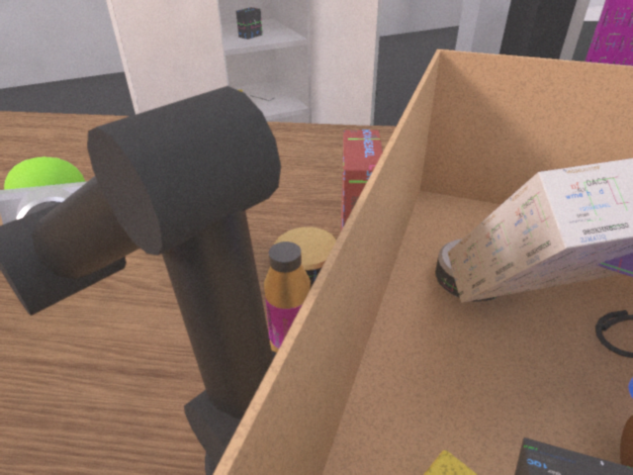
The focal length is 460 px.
Query: What's the depth of the bottle at pixel [284, 290] in this frame?
Result: 0.430 m
Query: Would you say the point at [432, 171] is behind the point at [291, 237], depth-wise, from the camera's view? Write 1 for yes and 0 for no.
Result: 1
Query: From the camera's point of view, which is nearer: the point at [489, 45] or the point at [375, 215]?
Result: the point at [375, 215]
Query: Based on this photo, what's the distance between the point at [291, 237] and the point at [212, 344]?
Result: 0.339 m
Query: Find the distance between the point at [212, 344] and the camera.
Result: 0.267 m
Query: Which of the point at [312, 303] and the point at [179, 319] is at the greater distance from the camera?
Result: the point at [179, 319]
Query: Can you estimate how far the bottle at pixel [284, 290] is from the point at [432, 171]?
Result: 0.387 m
